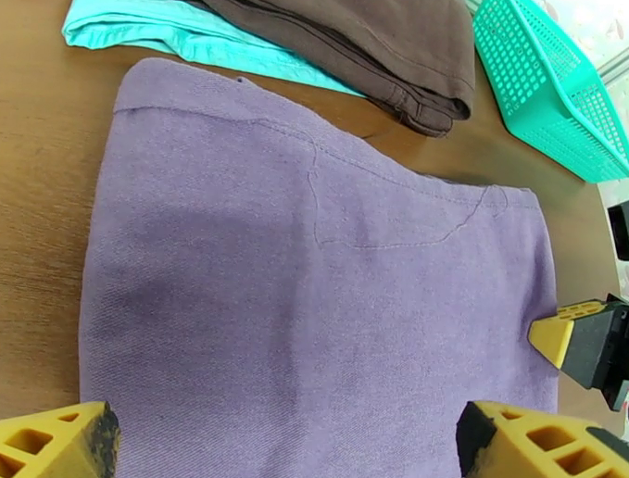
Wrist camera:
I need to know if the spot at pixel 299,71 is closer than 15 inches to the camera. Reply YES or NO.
YES
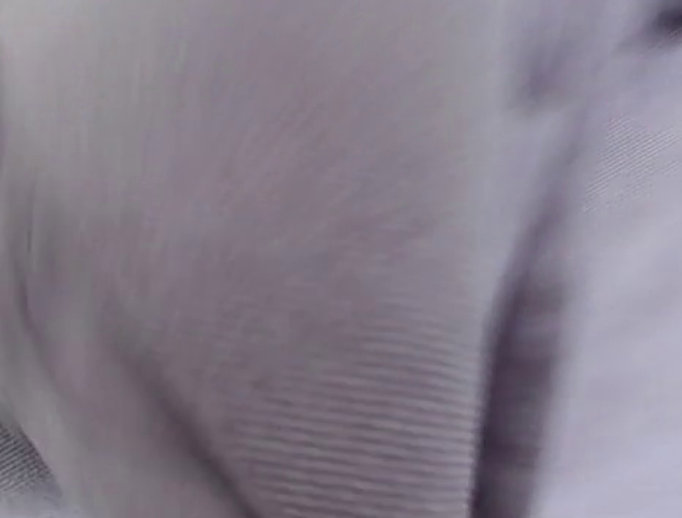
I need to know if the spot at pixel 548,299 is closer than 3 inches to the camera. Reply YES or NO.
NO
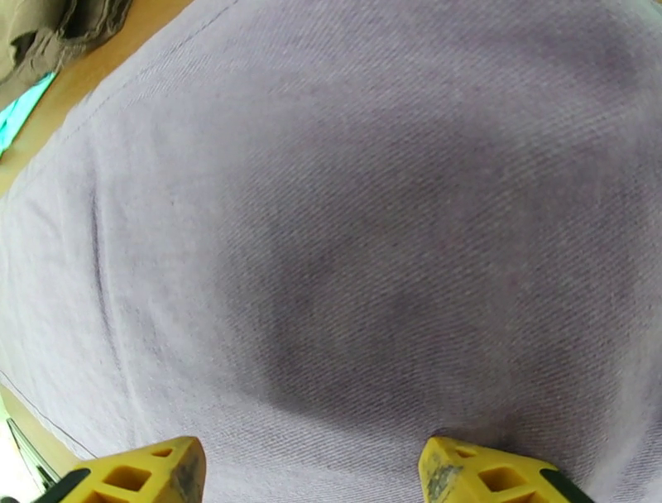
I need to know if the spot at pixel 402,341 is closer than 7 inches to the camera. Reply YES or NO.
YES
